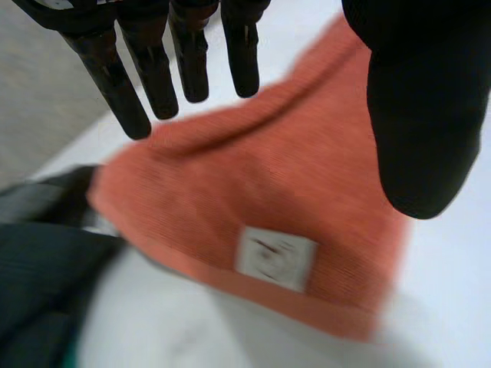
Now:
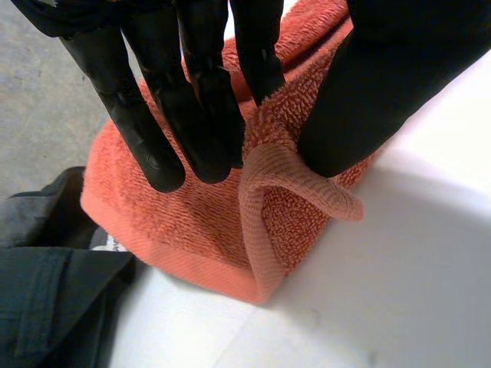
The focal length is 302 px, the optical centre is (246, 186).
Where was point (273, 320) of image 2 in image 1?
[206, 288]
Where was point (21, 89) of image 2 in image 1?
[18, 69]
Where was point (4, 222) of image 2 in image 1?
[25, 201]
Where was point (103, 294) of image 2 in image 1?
[95, 261]
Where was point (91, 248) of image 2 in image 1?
[82, 227]
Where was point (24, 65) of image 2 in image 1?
[24, 48]
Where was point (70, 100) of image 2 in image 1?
[63, 86]
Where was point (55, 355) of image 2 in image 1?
[63, 296]
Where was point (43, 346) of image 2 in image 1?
[58, 289]
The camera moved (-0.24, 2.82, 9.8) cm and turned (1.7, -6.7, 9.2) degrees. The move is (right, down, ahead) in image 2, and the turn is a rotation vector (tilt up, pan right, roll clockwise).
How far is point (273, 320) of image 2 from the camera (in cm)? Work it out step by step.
Same point in image 1: (206, 288)
Lens distortion: small
With the camera's turn undone = (206, 288) rotated by (-1.7, 6.7, -9.2) degrees = (259, 300)
Shift in y = 300 - 320 = -20 px
Pixels from centre = 300 - 186 = 114 px
Depth = (focal length × move down - pixels from centre × move ahead) / shift = (302 × 2.82 - 114 × 9.8) / (-20) = (851.64 - 1117.2) / (-20) = -265.56 / (-20) = 13.3 cm
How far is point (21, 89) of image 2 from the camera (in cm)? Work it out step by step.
Same point in image 1: (18, 69)
Lens distortion: small
With the camera's turn undone = (18, 69) rotated by (-1.7, 6.7, -9.2) degrees = (57, 120)
Shift in x = 57 - 21 = 36 px
Pixels from centre = 57 - 246 = -189 px
Depth = (focal length × move right - pixels from centre × move ahead) / shift = (302 × (-0.24) - (-189) × 9.8) / 36 = (-72.48 - (-1852.2)) / 36 = 1779.72 / 36 = 49.4 cm
